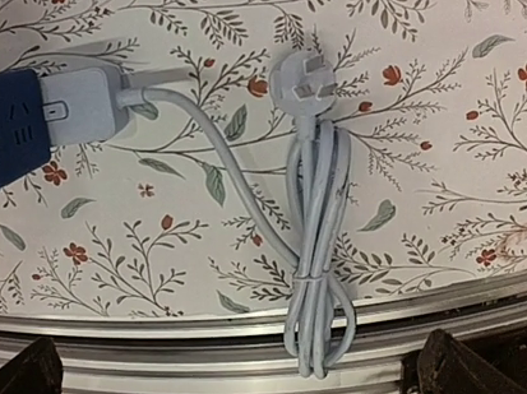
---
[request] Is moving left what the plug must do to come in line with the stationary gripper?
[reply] no
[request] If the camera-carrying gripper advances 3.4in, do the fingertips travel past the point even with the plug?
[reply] no
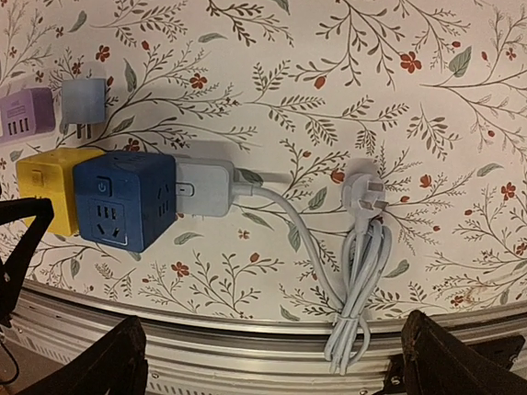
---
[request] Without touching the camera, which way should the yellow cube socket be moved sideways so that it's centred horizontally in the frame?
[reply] right
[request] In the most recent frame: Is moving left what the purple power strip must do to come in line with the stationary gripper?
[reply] no
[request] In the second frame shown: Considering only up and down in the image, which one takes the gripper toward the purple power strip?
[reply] up
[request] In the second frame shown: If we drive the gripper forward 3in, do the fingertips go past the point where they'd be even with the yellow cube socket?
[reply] no
